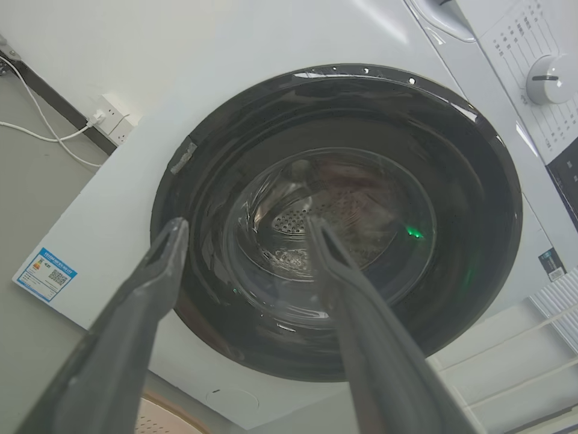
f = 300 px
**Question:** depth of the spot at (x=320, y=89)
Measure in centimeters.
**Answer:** 33.2 cm.

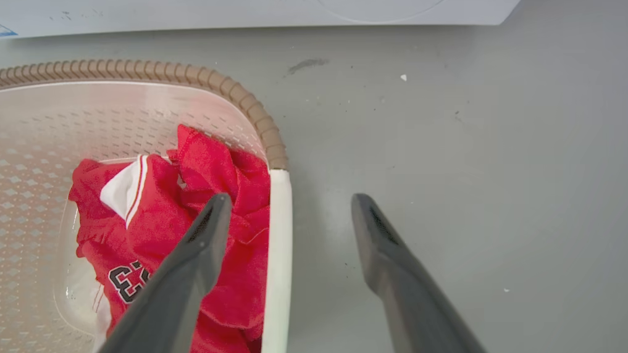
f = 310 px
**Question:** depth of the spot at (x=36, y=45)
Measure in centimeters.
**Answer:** 38.0 cm.

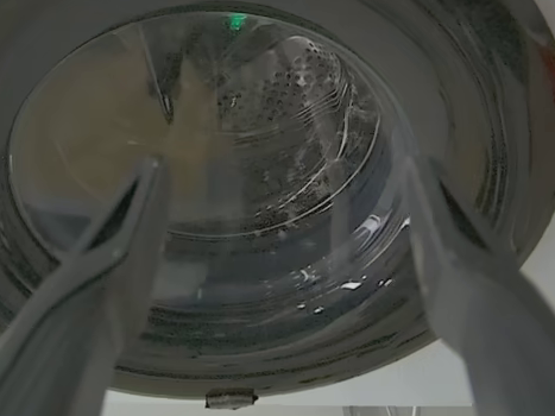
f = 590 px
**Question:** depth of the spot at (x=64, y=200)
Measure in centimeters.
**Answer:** 49.0 cm.

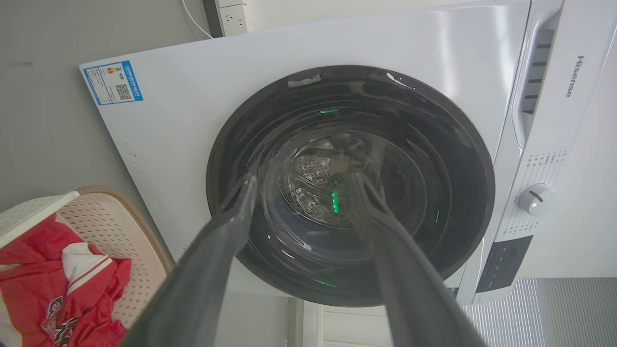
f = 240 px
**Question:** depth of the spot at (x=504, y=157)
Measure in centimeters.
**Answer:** 38.2 cm.

